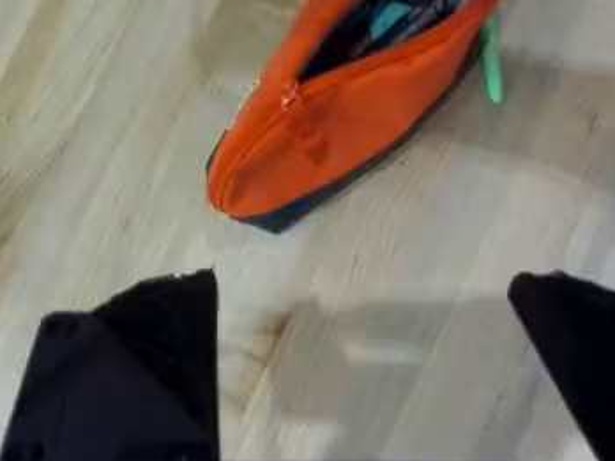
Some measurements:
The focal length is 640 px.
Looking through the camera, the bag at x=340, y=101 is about 38.9 centimeters away.
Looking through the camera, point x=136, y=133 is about 49.4 centimeters away.
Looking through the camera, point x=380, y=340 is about 43.1 centimeters away.
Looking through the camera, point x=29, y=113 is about 51.5 centimeters away.
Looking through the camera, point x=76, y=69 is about 51.6 centimeters away.
